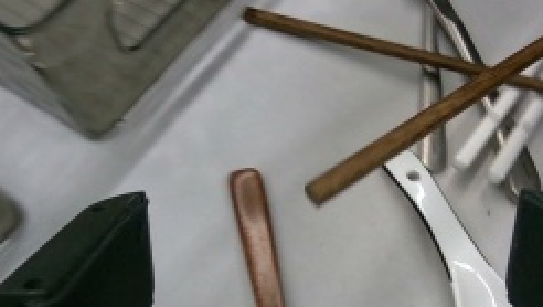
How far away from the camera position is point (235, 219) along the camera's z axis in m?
0.22

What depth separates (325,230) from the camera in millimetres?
214

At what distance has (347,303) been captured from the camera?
198 mm

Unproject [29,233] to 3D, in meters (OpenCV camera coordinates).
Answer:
(-0.109, 0.036, 0.220)

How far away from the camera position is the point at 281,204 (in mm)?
222

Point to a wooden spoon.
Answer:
(261,272)

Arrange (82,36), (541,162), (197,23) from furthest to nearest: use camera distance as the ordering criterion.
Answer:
1. (197,23)
2. (541,162)
3. (82,36)

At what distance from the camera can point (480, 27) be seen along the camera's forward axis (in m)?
0.27

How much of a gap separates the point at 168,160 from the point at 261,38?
0.09m

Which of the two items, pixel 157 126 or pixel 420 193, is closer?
pixel 420 193

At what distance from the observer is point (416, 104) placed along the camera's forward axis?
0.25m

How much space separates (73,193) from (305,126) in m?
0.12

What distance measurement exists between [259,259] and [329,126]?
3.07 inches

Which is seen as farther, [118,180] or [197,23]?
[197,23]

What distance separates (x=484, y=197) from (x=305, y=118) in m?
0.09

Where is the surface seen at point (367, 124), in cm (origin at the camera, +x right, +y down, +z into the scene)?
(4.9, -1.4, 24.1)

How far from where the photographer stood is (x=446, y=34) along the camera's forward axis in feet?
0.85

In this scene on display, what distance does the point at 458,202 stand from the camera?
0.714 ft
